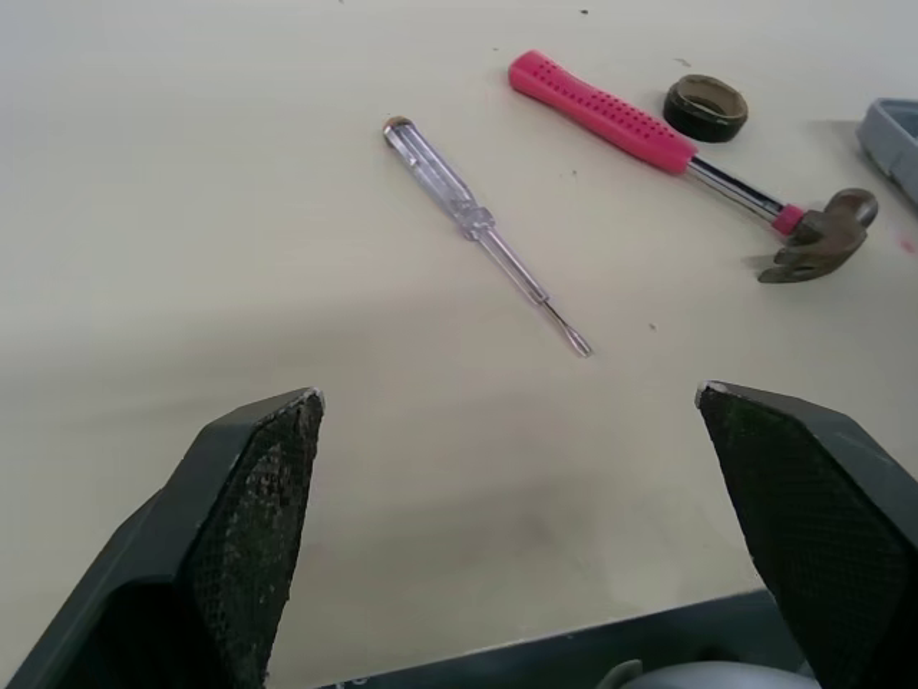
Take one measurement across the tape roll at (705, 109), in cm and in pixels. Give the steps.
Actual size ~ 3.5 cm
Edges: (669, 89), (739, 129)
Size in pixels = sqrt((739 - 669)**2 + (129 - 89)**2) = 81 px
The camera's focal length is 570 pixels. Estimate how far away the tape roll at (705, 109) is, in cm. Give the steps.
Depth = focal length * actual size / size in pixels = 570 * 3.5 / 81 = 24.6 cm
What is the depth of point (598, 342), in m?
0.17
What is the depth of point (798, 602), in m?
0.07
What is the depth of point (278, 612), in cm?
7.8
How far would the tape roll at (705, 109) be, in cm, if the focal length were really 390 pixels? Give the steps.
Depth = focal length * actual size / size in pixels = 390 * 3.5 / 81 = 16.9 cm
